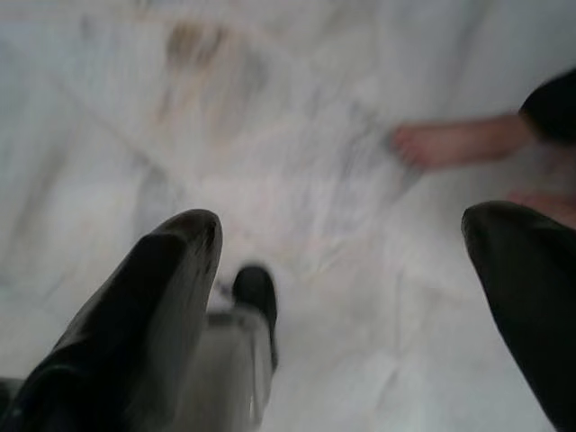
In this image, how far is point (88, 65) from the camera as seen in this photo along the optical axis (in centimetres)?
68.9

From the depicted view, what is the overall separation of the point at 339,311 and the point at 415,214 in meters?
0.223

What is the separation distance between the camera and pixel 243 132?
2.200ft

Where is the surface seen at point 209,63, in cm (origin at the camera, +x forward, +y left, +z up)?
(68.1, 14.9, 27.5)

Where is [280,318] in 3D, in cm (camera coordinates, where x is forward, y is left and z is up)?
(65.2, 1.5, -19.2)

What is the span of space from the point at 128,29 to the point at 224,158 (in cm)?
31.2

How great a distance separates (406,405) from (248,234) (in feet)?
1.363

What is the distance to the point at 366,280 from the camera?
0.655 metres

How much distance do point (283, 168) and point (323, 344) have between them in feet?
1.058

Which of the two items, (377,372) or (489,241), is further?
(377,372)

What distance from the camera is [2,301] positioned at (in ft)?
2.163

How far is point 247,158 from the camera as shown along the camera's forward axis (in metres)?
0.668

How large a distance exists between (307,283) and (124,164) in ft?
1.308

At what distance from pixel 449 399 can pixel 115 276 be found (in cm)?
74.1

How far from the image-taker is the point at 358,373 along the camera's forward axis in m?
0.648

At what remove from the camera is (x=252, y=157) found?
26.29 inches

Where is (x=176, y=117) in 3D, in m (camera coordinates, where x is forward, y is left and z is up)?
(0.673, 0.207, 0.172)

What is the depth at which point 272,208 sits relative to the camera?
0.662m

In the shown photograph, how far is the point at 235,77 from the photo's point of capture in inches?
26.68

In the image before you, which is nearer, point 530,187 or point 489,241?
point 489,241
